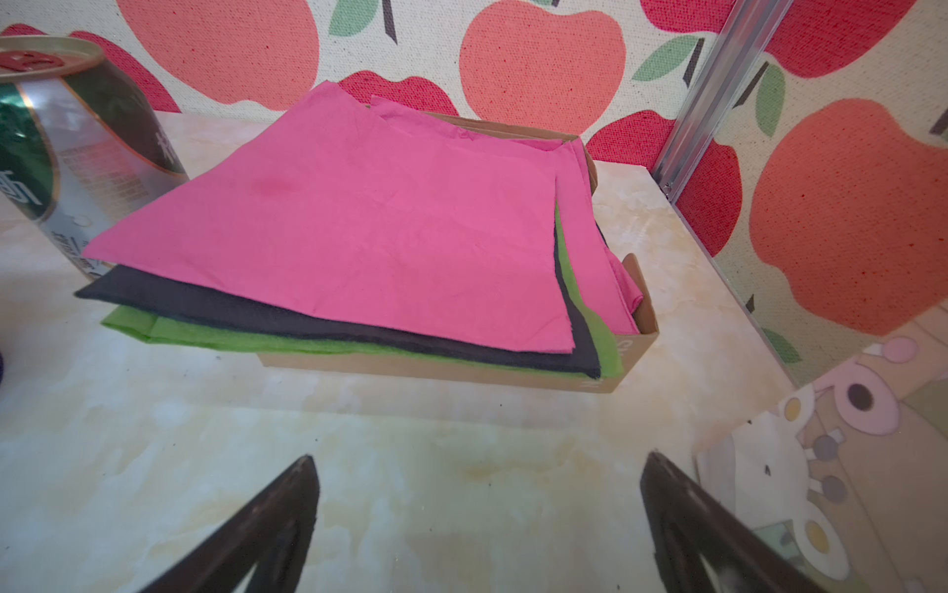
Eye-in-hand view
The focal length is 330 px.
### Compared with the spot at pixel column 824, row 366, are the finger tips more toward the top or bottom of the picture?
The finger tips are closer to the bottom edge than the spot at pixel column 824, row 366.

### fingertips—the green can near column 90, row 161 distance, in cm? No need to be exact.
I'd put it at 20cm.

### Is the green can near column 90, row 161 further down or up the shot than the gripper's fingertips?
The green can near column 90, row 161 is further up in the shot.

